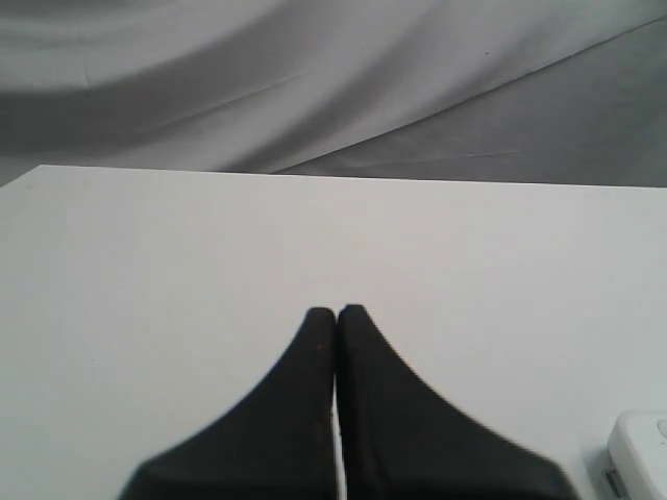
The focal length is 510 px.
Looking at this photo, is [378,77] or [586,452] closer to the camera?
[586,452]

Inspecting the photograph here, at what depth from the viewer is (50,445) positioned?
13.03 inches

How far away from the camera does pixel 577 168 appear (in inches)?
49.82

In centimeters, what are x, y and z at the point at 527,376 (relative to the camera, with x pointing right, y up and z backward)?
(14.0, -10.7, -37.0)

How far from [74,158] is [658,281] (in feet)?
3.948

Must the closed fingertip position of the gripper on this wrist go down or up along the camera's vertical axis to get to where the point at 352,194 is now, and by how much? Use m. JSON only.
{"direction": "up", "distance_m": 0.074}

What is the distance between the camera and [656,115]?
1205mm

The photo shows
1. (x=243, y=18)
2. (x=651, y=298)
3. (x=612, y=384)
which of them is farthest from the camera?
(x=243, y=18)

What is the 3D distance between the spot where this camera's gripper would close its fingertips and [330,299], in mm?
340

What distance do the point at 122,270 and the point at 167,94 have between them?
2.433ft

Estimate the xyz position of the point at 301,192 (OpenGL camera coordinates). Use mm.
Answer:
(-39, 45, -667)

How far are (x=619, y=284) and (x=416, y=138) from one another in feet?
2.648

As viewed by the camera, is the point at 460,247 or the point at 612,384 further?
the point at 460,247

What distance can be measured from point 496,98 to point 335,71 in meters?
0.374

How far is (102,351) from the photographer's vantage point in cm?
40.7

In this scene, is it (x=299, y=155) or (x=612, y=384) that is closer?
(x=612, y=384)

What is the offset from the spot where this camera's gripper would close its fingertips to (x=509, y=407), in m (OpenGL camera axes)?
(0.117, -0.089, -0.226)

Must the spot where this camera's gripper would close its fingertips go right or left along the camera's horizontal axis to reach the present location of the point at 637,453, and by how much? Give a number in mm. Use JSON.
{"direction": "right", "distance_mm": 163}

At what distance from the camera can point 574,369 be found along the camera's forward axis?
374 mm

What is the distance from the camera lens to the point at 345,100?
1172 mm

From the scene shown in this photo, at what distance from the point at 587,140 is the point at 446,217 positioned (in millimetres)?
820

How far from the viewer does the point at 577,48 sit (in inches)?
44.40

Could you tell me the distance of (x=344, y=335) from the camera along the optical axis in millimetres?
101

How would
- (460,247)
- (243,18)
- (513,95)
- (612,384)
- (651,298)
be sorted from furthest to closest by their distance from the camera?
1. (513,95)
2. (243,18)
3. (460,247)
4. (651,298)
5. (612,384)

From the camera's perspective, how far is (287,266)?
1.671ft

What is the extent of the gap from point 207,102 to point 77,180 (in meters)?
0.506

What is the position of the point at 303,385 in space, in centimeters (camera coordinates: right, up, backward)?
(-0.4, -2.5, -8.1)
